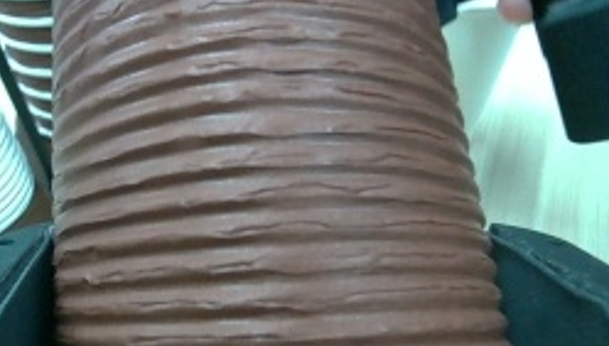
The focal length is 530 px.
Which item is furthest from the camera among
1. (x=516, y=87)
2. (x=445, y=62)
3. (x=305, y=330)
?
(x=516, y=87)

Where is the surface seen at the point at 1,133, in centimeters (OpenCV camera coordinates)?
(-14.3, -1.9, 23.6)

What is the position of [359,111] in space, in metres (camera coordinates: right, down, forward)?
(0.007, -0.008, 0.072)

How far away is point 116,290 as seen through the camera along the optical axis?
6.5 centimetres

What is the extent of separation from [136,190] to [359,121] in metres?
0.030

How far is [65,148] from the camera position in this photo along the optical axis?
76mm

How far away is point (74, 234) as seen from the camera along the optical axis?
0.236 ft

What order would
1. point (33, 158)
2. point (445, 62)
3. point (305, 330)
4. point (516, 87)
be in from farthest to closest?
point (516, 87) → point (33, 158) → point (445, 62) → point (305, 330)

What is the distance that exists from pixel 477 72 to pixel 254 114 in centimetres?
22.9

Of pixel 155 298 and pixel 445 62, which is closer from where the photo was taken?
pixel 155 298

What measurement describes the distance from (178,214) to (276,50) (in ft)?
0.080

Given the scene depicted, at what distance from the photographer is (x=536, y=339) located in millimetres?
80

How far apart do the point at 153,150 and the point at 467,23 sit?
0.216 m

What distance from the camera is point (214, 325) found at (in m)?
0.060

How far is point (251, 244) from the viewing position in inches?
2.47

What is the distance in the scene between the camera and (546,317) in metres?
0.078

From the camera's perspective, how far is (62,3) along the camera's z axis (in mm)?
83

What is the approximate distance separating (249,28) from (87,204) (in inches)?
1.28

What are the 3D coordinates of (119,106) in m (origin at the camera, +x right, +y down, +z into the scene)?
(-0.025, -0.009, 0.071)

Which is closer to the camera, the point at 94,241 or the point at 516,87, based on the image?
the point at 94,241

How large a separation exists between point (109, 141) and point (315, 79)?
2.9 centimetres

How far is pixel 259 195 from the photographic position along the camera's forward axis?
64 millimetres
